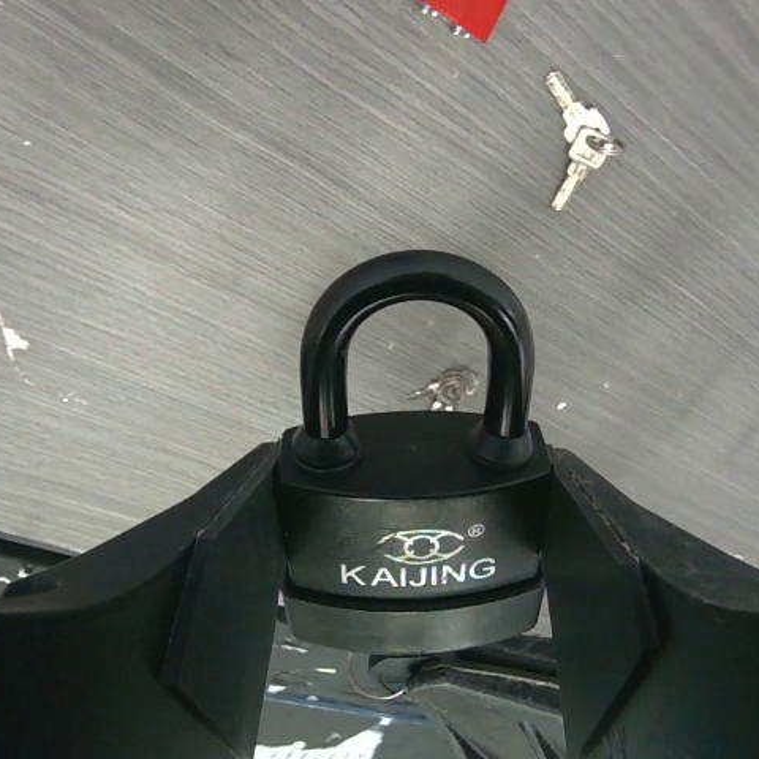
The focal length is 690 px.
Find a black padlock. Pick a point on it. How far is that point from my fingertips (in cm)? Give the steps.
Where the fingertips would meet: pixel (407, 465), depth ≈ 14.9 cm
Black padlock: pixel (410, 486), depth ≈ 12.3 cm
Ahead = object depth − fingertip depth = 12.3 − 14.9 = -2.6 cm
Right of the fingertips ≈ 0.1 cm
Down from the fingertips ≈ 0.0 cm
Straight-line distance = √(ahead² + right² + down²) = √((-2.6)² + 0.1² + 0.0²) = 2.6 cm
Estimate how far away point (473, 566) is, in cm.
12.8
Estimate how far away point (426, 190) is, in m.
0.310
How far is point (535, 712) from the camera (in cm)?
18.6
